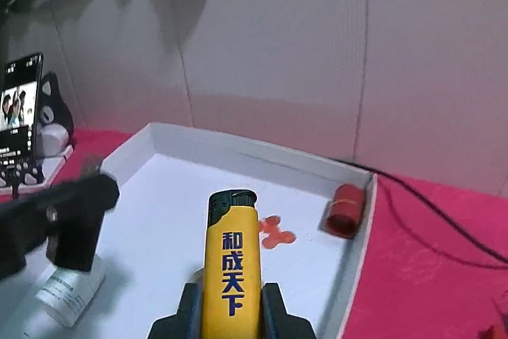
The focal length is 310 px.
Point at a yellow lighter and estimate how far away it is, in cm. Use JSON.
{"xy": [232, 274], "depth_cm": 12.2}
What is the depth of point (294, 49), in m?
0.271
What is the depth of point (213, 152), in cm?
32.8
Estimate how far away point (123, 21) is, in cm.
30.5
